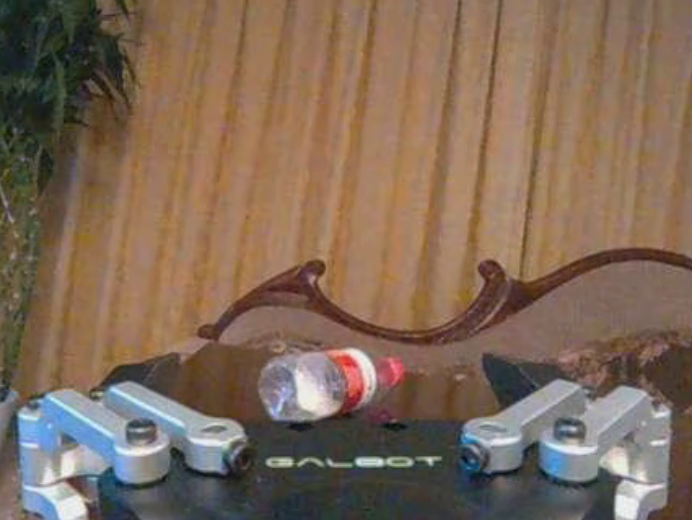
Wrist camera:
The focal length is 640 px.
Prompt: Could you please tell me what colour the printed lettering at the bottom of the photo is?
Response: Whitish

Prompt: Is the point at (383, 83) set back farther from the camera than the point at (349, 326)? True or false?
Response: true

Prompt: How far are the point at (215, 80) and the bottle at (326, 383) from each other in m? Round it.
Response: about 2.2 m

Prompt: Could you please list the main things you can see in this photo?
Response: Bottle, curtain, green plant, carved wooden trim, robot gripper

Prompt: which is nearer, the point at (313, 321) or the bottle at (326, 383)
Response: the bottle at (326, 383)

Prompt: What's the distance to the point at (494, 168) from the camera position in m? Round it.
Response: about 2.5 m

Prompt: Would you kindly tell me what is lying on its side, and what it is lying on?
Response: A clear plastic bottle is lying on a shiny brown surface.

